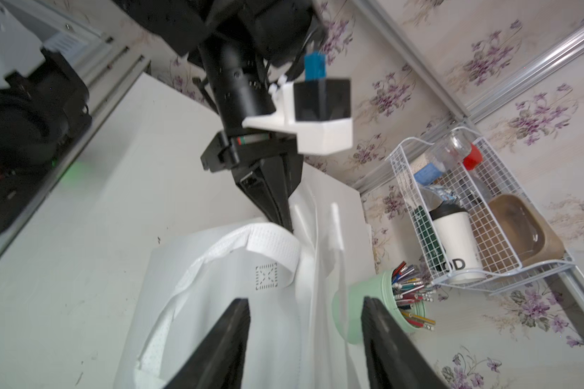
What's the forward offset of the green pencil cup @ <377, 287> from the fingertips along the tool axis?
A: 150 mm B: 257 mm
B
How big is the sideways gap from the hand to the green pencil cup @ <377, 287>, and which way?
A: left: 139 mm B: right: 139 mm
B
